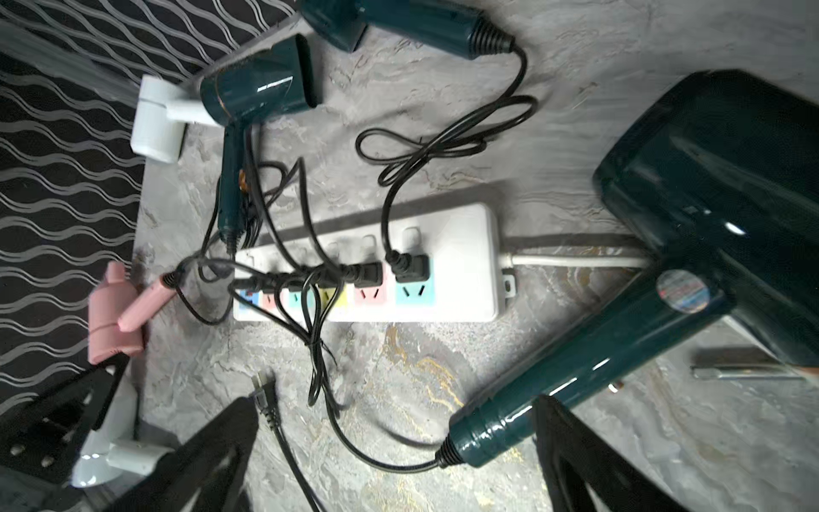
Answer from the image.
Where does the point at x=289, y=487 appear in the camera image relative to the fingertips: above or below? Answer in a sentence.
The point at x=289, y=487 appears below the fingertips in the camera image.
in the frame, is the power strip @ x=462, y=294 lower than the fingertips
No.
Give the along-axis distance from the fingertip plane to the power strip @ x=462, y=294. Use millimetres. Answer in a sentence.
Along the tool axis, the power strip @ x=462, y=294 sits beyond the tool tip by 106 mm.
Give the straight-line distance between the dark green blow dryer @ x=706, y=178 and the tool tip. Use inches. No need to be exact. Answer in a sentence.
Measured at the fingertips, my distance to the dark green blow dryer @ x=706, y=178 is 6 in.
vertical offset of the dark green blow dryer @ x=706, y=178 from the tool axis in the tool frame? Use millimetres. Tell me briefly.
It's 58 mm up.
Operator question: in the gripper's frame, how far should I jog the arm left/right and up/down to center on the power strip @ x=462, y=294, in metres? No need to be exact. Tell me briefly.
You'd move 0.04 m right and 0.03 m down.
